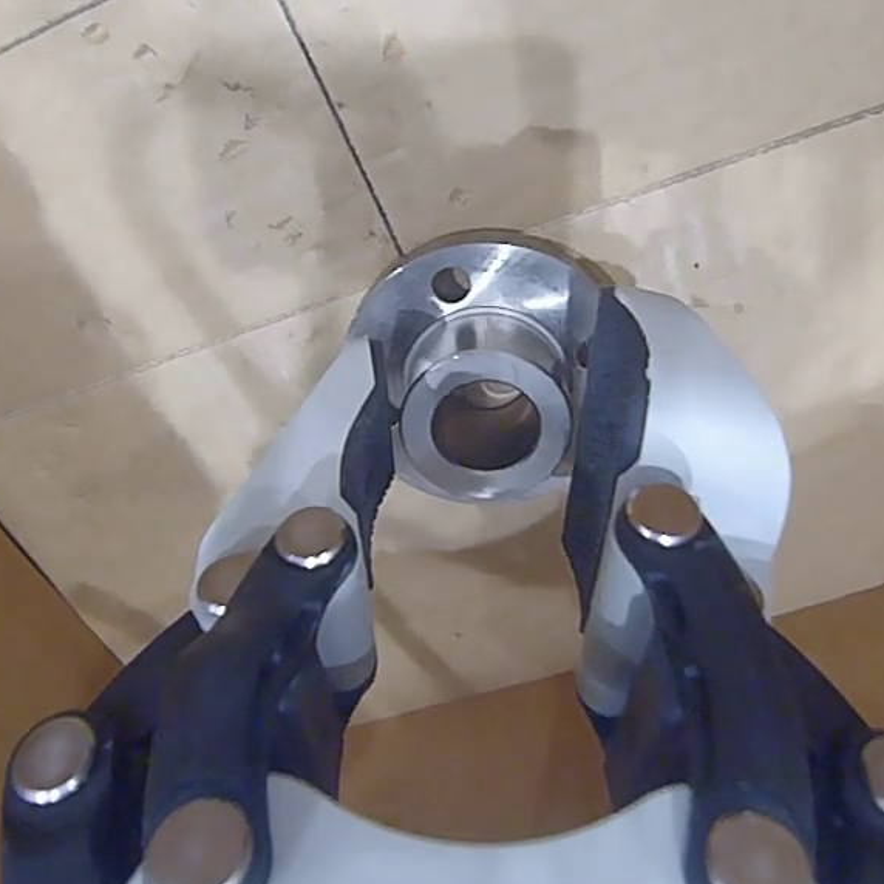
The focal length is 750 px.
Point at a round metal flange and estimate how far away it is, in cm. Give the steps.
Location: (479, 323)
Edges: (440, 495), (493, 236)
Size in pixels = √((493 − 440)² + (495 − 236)²) = 264 px
Real size ≈ 4.6 cm
Depth = focal length × real size ÷ size in pixels = 750 × 4.6 ÷ 264 = 13.1 cm
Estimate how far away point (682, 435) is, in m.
0.099
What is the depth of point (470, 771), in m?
0.173
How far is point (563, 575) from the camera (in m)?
0.173
